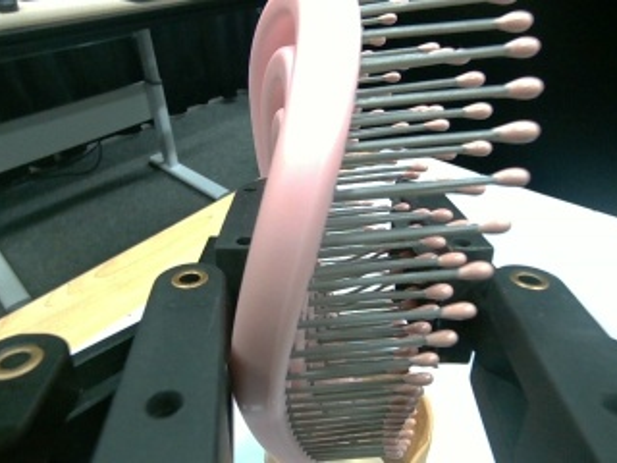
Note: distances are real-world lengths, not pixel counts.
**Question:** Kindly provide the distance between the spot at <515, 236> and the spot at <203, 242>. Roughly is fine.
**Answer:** Roughly 1 foot in a straight line.

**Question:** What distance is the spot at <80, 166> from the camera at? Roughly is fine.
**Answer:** About 6 feet from the camera.

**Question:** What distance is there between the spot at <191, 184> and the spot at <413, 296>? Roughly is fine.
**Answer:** Best guess: 6 feet.

